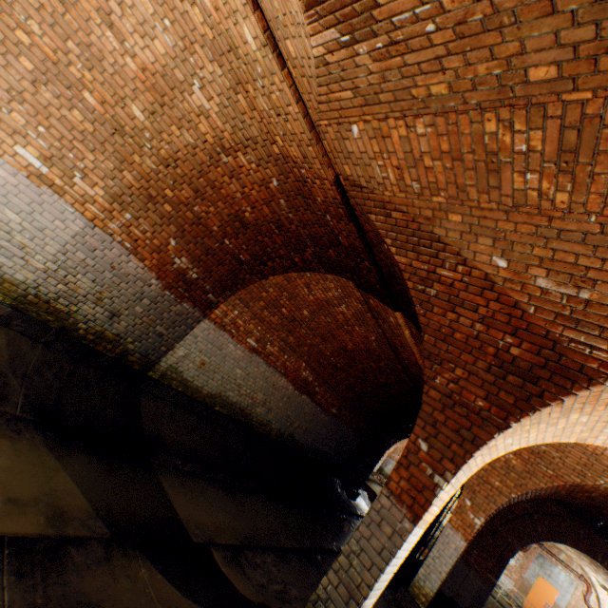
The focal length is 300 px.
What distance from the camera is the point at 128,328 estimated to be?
5547 millimetres

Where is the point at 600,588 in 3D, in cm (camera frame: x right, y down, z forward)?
(1620, 1553, 1659)

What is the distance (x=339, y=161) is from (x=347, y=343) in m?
5.90

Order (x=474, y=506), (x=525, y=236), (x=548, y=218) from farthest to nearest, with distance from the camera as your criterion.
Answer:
(x=474, y=506) > (x=525, y=236) > (x=548, y=218)

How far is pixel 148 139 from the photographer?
4426 millimetres

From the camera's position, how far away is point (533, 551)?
19188mm

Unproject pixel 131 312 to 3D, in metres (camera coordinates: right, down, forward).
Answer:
(-3.11, 0.15, 5.48)

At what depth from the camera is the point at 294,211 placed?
521cm

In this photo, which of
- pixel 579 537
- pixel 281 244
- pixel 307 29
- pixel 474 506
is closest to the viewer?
pixel 307 29

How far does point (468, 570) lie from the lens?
31.6 feet

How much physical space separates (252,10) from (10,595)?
4924 millimetres

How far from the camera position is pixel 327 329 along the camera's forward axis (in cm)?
817

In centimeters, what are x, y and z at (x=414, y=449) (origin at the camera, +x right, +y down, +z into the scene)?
(126, 166, 346)

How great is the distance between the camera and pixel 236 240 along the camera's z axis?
19.1ft

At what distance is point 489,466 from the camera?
22.1 feet

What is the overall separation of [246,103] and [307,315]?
4.84m

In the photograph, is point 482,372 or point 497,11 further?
point 482,372

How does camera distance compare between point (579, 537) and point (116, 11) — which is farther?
point (579, 537)

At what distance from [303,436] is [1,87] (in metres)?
10.3

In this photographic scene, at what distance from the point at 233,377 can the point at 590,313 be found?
263 inches

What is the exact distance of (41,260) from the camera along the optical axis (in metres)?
4.46

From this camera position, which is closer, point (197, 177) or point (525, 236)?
point (525, 236)

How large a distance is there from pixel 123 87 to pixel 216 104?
1.21 m
